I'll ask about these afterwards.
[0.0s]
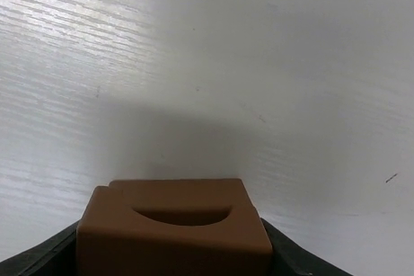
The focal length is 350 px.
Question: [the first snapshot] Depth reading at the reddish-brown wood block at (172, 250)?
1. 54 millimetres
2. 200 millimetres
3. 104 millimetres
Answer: 3. 104 millimetres

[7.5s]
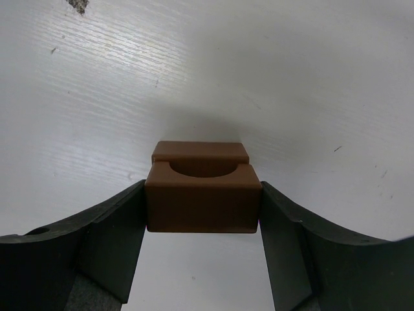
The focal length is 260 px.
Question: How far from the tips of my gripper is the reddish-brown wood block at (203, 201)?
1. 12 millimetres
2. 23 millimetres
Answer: 2. 23 millimetres

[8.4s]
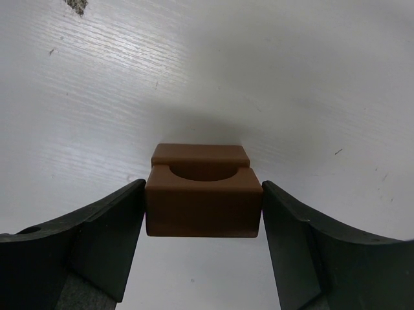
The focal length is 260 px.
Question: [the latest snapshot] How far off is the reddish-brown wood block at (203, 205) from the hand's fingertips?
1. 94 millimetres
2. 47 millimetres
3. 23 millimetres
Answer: 3. 23 millimetres

